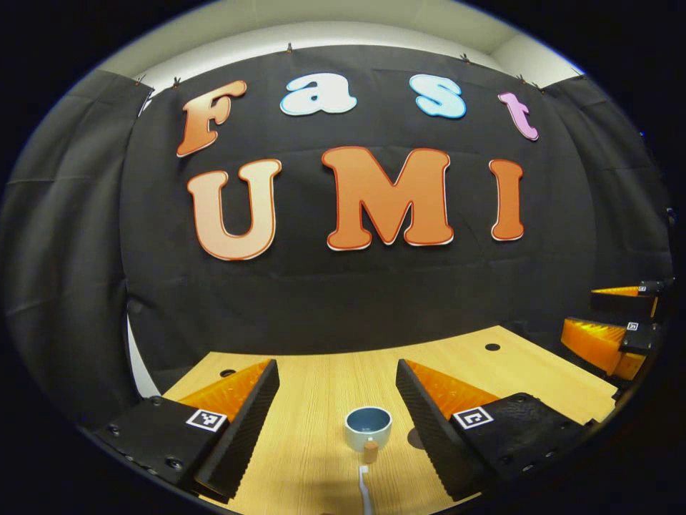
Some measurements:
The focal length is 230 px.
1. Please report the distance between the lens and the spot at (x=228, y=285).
Approximately 55 cm.
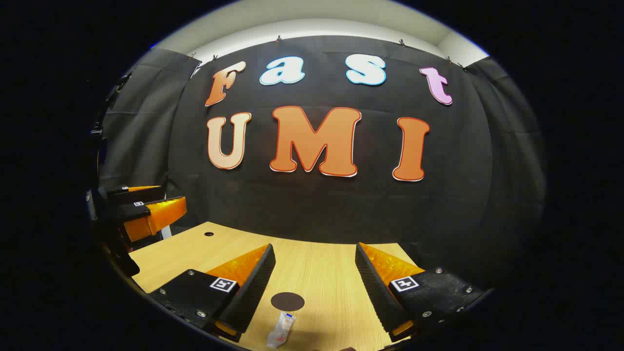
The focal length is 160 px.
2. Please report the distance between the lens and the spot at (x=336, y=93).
Approximately 56 cm.
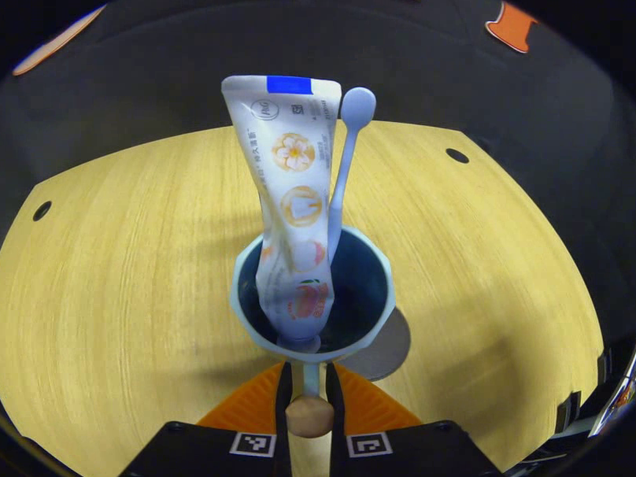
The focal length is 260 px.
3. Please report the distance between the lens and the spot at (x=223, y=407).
Approximately 8 cm.
